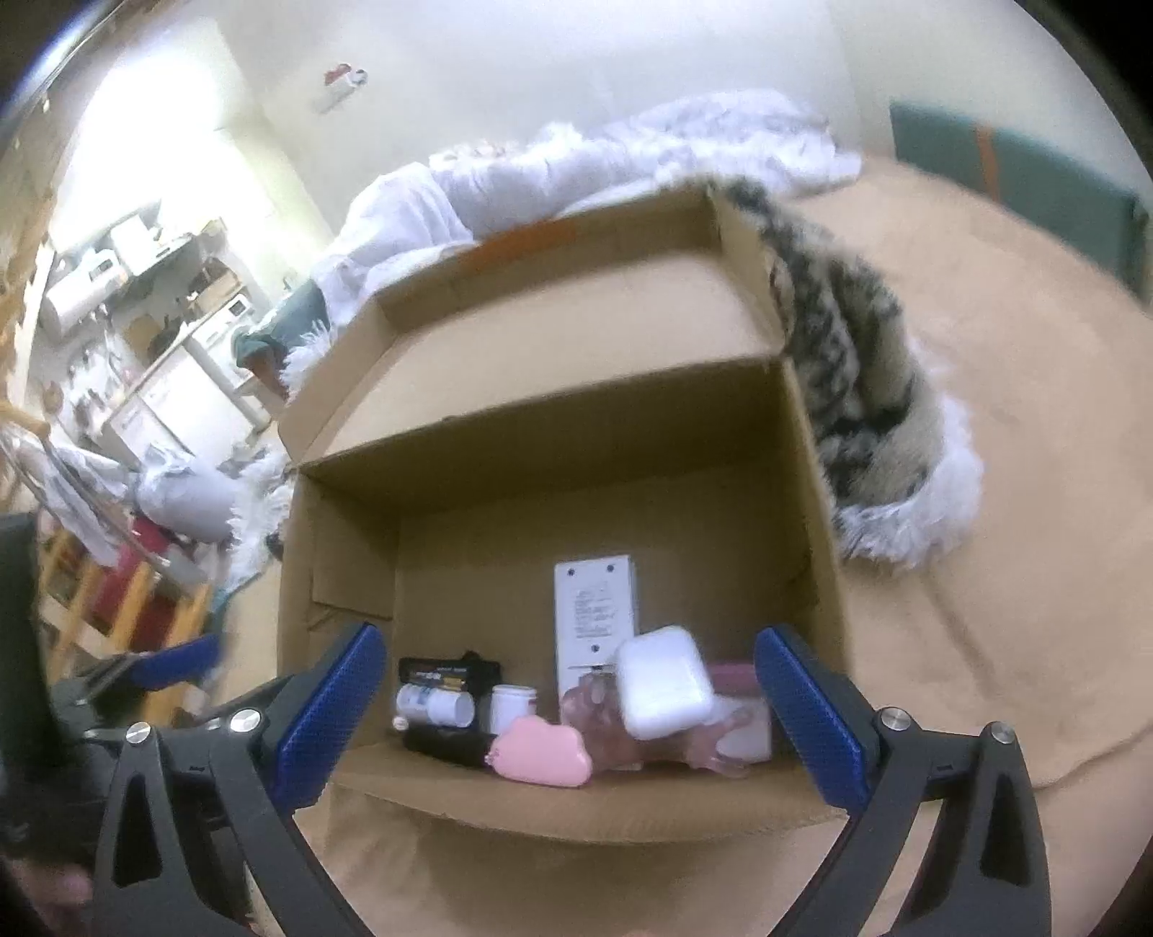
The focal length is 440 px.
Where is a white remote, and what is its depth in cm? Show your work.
Location: (595, 613)
Opposite edges: (593, 559), (596, 671)
Apparent span = √((596 - 593)² + (671 - 559)²) = 112 px
Real span ≈ 6.2 cm
Distance from the camera = focal length · real span / apparent span = 440 · 6.2 / 112 = 24.4 cm
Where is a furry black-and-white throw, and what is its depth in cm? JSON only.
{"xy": [858, 390], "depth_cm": 25.7}
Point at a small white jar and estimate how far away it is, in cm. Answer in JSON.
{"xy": [514, 708], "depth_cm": 23.1}
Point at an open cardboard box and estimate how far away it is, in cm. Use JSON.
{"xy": [339, 548], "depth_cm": 26.6}
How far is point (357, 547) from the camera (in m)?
0.28
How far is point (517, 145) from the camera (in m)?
1.14
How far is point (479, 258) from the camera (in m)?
0.31
